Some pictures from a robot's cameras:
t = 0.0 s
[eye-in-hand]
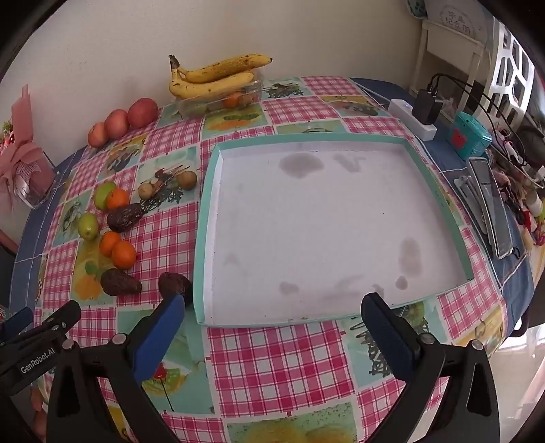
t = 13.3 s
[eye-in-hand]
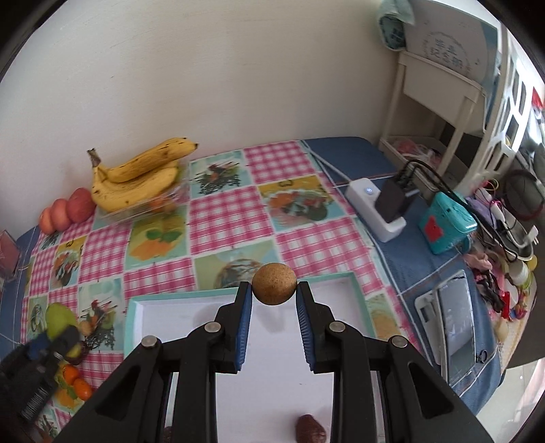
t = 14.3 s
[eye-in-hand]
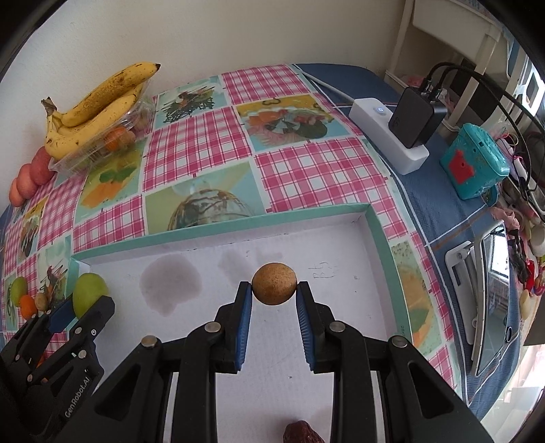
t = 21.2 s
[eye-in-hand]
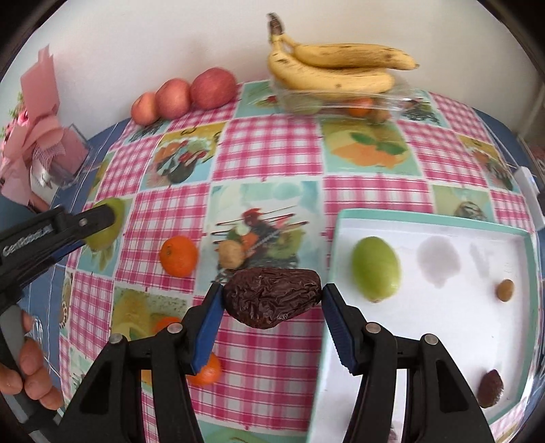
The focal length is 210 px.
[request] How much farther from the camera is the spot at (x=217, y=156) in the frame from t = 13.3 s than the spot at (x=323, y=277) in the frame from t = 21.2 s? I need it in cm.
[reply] 24.7 cm
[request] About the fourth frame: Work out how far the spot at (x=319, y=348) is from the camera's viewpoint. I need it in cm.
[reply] 14.8 cm
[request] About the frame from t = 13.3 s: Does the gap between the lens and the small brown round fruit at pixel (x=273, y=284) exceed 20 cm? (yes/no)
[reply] no
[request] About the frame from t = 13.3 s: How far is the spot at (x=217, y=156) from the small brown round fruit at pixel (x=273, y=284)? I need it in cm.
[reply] 37.9 cm
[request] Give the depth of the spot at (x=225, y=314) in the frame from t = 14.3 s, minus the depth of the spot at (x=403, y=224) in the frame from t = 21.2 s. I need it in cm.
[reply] -7.3 cm
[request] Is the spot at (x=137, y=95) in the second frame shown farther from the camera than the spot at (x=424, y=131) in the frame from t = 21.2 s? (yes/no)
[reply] yes
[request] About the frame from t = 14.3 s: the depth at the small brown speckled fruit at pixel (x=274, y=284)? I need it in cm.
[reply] 11.3 cm
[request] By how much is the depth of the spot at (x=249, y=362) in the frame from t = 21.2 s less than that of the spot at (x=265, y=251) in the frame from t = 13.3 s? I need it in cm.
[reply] 12.9 cm
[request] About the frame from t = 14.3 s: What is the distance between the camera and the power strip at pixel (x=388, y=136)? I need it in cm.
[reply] 19.3 cm
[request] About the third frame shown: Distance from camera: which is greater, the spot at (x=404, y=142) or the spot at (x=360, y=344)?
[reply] the spot at (x=404, y=142)
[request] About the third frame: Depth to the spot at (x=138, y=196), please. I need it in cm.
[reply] 18.4 cm
